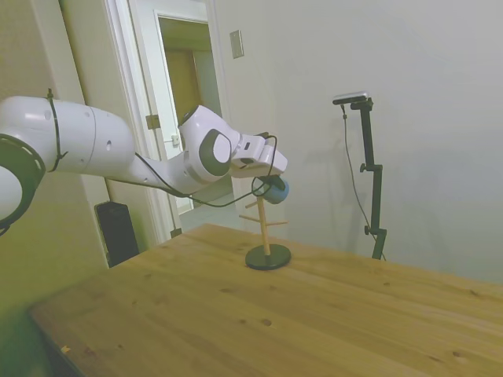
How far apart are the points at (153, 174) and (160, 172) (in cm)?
2.2
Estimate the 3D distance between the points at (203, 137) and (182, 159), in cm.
6.8
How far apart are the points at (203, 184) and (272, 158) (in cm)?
17.5
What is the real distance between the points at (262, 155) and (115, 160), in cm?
34.2
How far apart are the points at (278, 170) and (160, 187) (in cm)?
28.3
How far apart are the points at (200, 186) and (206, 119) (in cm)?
14.9
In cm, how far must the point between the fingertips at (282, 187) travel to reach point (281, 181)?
2.3
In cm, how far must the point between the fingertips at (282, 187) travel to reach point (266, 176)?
8.1
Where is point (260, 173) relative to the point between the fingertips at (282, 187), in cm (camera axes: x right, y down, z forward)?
-6.6, -3.7, -8.1
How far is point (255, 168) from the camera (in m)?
0.79
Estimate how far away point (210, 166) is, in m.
0.64
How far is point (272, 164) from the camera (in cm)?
73.4
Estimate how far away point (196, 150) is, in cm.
64.8
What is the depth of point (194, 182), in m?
0.68
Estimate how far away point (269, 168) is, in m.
0.77
